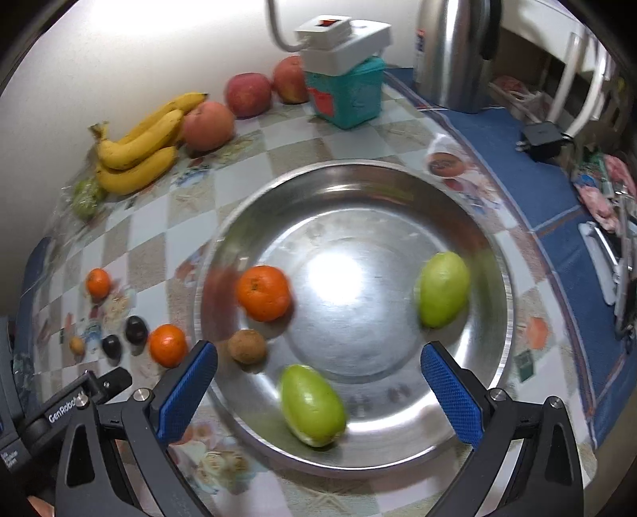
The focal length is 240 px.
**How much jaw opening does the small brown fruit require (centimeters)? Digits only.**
2.8

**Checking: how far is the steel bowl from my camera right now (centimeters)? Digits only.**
13.7

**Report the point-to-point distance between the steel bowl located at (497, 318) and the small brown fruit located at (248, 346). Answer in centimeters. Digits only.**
17.6

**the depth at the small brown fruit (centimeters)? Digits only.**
15.5

